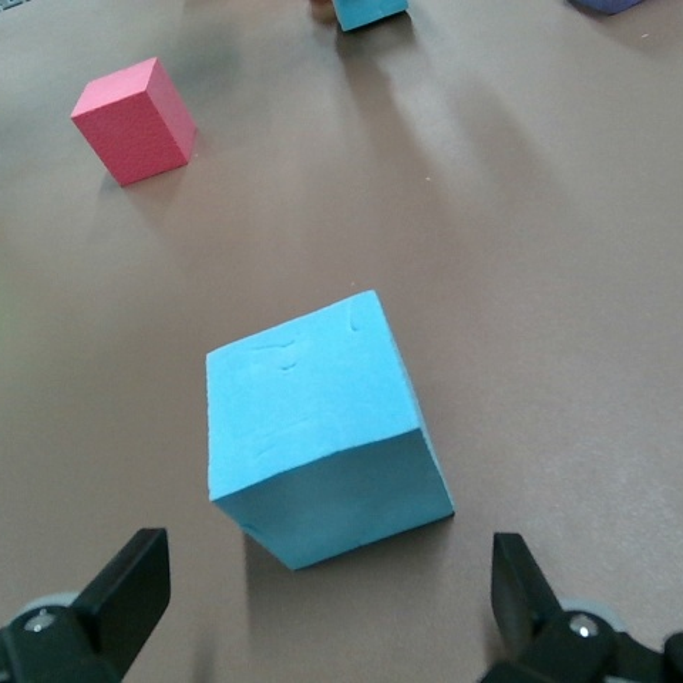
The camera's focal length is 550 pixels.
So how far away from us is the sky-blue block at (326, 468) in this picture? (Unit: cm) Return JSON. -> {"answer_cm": 15.7}
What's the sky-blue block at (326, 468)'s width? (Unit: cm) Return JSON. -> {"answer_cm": 6.4}
